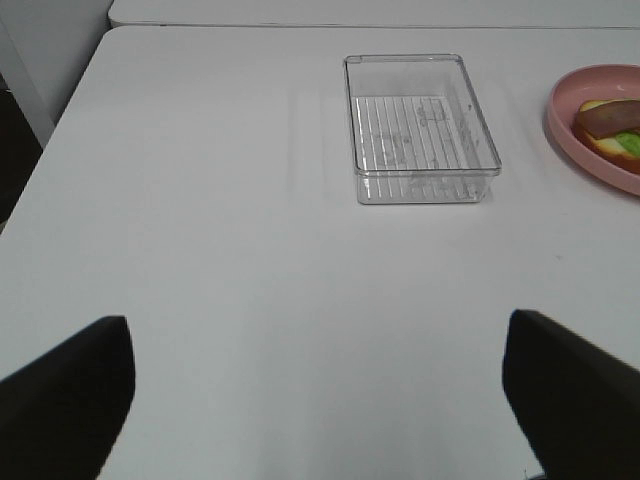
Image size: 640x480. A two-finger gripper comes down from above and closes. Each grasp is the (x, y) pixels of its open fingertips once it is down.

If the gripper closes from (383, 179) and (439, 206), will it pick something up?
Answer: No

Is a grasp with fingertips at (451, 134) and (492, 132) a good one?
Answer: Yes

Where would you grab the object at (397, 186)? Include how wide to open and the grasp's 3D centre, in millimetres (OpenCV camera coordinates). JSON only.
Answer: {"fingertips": [[329, 133], [370, 135]], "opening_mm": 44, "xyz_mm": [34, -90, 532]}

